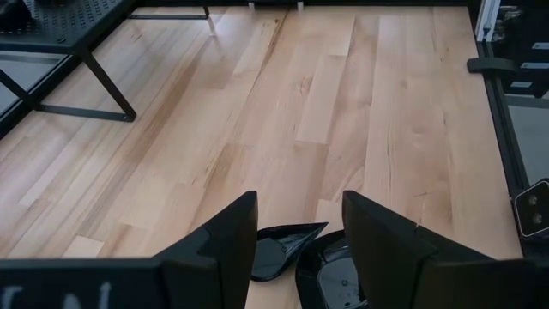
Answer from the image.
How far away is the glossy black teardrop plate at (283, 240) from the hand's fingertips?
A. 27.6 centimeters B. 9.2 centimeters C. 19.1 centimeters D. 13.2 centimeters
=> C. 19.1 centimeters
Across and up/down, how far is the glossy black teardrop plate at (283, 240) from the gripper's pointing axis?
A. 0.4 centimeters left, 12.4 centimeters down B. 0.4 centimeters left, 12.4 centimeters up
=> A. 0.4 centimeters left, 12.4 centimeters down
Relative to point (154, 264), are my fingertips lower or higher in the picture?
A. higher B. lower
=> A. higher
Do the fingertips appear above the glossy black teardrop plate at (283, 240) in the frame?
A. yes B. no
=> A. yes
